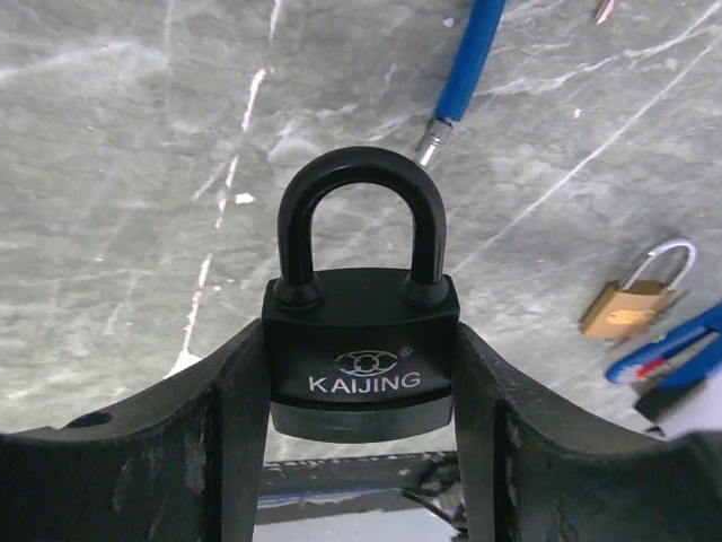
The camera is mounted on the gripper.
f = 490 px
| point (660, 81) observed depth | 25.2 cm |
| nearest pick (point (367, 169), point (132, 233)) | point (367, 169) |
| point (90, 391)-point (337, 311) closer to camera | point (337, 311) |
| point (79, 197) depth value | 21.9 cm |
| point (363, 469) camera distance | 47.3 cm |
